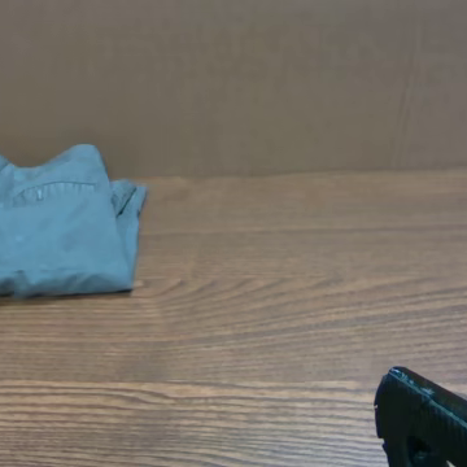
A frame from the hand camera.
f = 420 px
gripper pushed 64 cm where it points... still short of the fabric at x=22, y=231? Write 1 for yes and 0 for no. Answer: 0
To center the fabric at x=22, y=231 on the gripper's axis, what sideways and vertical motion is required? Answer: Left 17 cm; down 12 cm.
